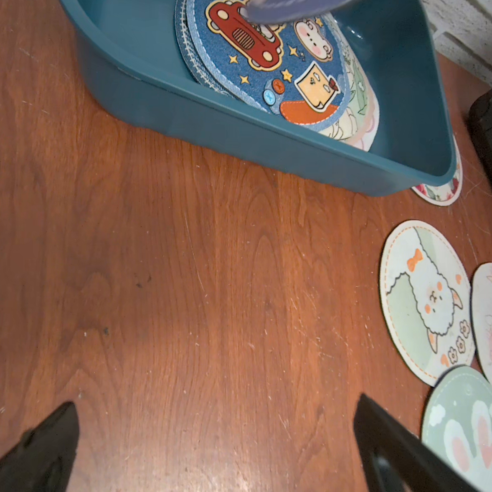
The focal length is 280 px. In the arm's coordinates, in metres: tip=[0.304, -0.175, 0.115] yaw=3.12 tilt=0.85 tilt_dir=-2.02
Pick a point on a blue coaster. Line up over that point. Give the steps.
Blue coaster: at (279, 66)
Spot straight below the gripper: (152, 371)
Gap right in the picture ≈ 0.100 m
Gap up in the picture ≈ 0.253 m
Picture right, in the arm's axes = (cos(yaw), sin(yaw)) = (cos(3.12), sin(3.12)) = (-1.000, 0.022)
Picture up, in the arm's axes = (-sin(yaw), cos(yaw)) = (-0.022, -1.000)
Move = gap right × picture right + gap up × picture up = 0.100 × (-1.000, 0.022) + 0.253 × (-0.022, -1.000) = (-0.106, -0.251) m
Target = tip + move = (0.304, -0.175) + (-0.106, -0.251) = (0.198, -0.426) m
Length of the move = √((-0.106)² + (-0.251)²) = 0.272 m
Lined up already (within 0.02 m)? 0.272 ≥ 0.02, so no
